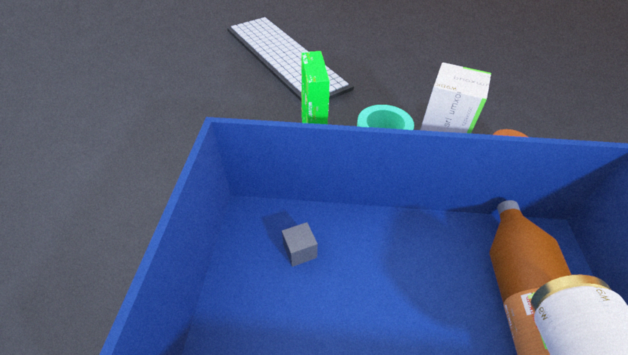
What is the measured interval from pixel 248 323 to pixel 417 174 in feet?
1.078

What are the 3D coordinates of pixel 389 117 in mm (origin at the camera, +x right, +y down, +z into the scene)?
(156, -125, 731)

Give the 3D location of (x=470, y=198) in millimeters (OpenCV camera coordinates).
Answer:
(257, 35, 579)

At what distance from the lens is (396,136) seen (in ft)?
1.617

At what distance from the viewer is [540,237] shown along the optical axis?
0.472 metres

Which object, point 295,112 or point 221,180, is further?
point 295,112

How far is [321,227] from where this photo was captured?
1.914 feet

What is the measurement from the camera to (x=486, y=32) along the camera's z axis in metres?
1.050

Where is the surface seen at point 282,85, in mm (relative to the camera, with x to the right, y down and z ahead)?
(-76, -224, 857)

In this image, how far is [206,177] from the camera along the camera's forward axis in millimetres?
496

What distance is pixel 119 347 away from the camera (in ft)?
1.015

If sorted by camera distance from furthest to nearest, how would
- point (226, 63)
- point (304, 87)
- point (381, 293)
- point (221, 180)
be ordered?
point (226, 63) → point (304, 87) → point (221, 180) → point (381, 293)

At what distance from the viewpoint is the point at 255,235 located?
1.875ft

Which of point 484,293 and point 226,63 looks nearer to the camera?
point 484,293

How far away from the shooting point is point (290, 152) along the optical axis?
53.4 centimetres

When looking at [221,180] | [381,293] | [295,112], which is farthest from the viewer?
[295,112]

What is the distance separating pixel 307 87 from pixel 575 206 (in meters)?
0.473

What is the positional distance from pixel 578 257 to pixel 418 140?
32.6 centimetres

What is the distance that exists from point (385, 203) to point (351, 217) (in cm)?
6.5

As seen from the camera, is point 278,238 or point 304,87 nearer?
point 278,238

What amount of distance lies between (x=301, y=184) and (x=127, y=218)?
0.980 ft

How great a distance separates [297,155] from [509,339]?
1.262 feet

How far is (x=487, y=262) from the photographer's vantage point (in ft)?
1.788
